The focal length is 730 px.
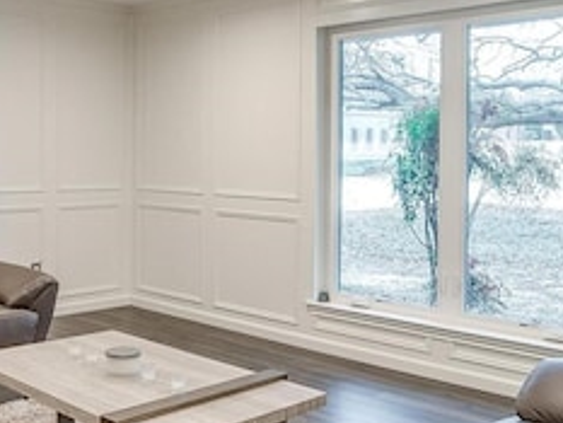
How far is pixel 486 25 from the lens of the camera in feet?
13.9

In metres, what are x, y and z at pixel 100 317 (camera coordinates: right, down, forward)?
(-1.42, 0.81, 5.57)

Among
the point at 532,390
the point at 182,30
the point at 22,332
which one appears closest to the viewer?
the point at 532,390

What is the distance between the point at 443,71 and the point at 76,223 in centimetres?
306

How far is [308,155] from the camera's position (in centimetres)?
489

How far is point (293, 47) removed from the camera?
4921 millimetres

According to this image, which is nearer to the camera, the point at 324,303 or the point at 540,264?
the point at 540,264

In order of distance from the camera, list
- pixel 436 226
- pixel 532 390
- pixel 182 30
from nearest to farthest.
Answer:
1. pixel 532 390
2. pixel 436 226
3. pixel 182 30

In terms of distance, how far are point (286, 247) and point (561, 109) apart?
6.37ft

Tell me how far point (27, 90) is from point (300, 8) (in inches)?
84.5

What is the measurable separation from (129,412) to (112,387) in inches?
11.1

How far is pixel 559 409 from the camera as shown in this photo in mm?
2314

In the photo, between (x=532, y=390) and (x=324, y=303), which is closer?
(x=532, y=390)

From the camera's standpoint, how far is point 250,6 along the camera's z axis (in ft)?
16.9

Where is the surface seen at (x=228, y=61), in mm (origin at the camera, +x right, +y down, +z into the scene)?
(-409, -1113, 5291)

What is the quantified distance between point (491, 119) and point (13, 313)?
9.22 ft

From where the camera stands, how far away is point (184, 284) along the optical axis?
18.8 ft

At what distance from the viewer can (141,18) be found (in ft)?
19.3

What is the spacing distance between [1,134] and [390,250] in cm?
290

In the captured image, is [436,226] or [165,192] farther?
[165,192]

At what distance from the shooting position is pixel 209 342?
498 cm

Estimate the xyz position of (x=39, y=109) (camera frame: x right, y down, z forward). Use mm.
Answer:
(-1878, -789, 5396)

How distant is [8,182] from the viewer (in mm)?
5234
